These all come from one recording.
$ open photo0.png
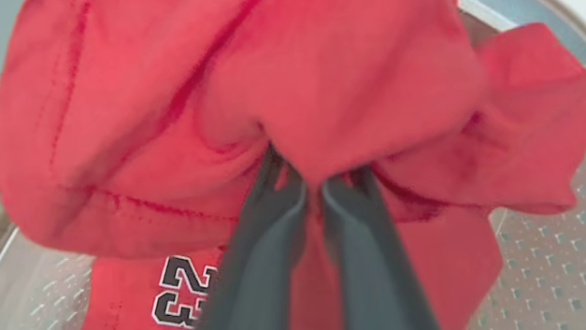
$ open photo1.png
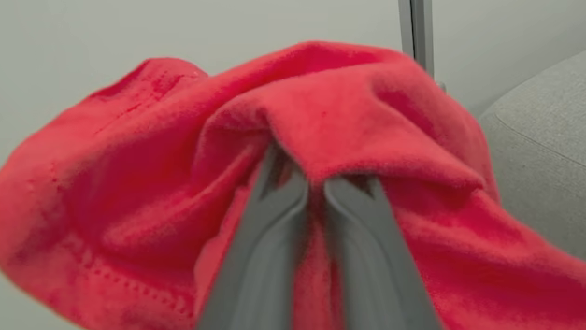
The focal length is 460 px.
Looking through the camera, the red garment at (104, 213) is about 4.7 inches away.
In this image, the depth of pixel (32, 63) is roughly 21.5 inches.
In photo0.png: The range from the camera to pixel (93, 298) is 10.8 inches.
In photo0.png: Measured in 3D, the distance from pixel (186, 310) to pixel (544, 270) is 7.4 inches.
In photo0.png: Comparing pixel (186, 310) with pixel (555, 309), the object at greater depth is pixel (186, 310).
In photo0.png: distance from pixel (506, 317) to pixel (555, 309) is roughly 1.3 inches
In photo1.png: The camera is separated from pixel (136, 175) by 4.6 inches.
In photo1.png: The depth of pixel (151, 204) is 4.7 inches.
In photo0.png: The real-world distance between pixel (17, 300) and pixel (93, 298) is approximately 2.0 inches.
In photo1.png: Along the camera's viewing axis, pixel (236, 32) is 25.3 inches out.
